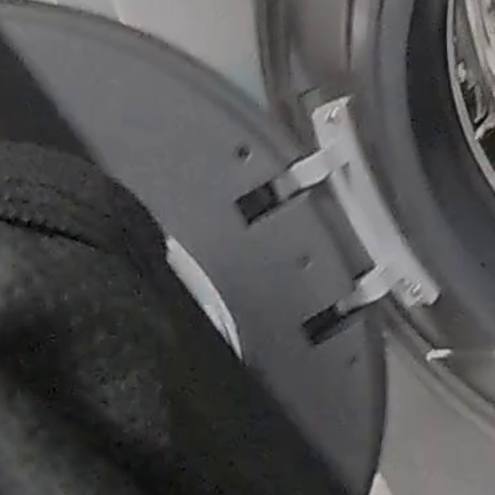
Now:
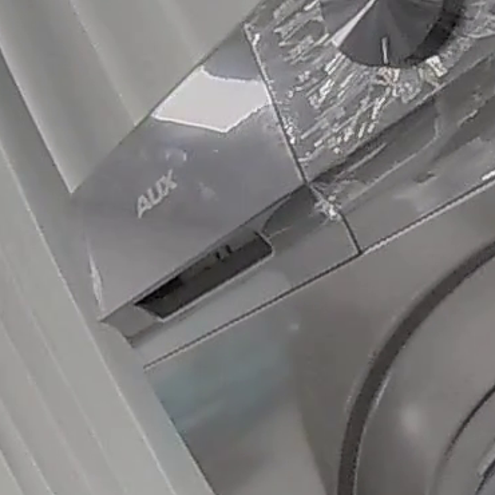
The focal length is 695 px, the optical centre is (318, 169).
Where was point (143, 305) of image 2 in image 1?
out of view
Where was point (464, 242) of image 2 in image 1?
out of view
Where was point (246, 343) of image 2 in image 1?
out of view
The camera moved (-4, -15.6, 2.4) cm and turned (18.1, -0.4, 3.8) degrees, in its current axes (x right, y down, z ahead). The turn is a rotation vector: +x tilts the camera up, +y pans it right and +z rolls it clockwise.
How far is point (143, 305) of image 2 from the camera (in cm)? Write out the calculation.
In image 1: out of view, so can't triangulate
Estimated depth ≈ 41.2 cm
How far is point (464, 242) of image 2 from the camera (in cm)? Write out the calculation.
In image 1: out of view, so can't triangulate
Estimated depth ≈ 27.9 cm
